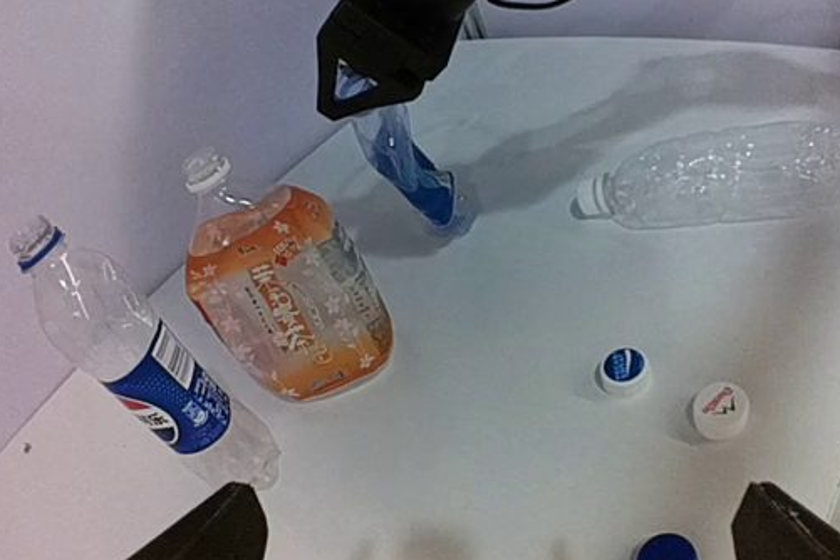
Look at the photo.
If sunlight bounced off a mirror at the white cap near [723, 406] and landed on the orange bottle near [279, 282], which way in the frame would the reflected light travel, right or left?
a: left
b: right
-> a
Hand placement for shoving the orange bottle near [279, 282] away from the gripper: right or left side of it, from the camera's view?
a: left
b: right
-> b
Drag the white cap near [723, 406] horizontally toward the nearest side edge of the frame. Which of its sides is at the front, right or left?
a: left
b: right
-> b
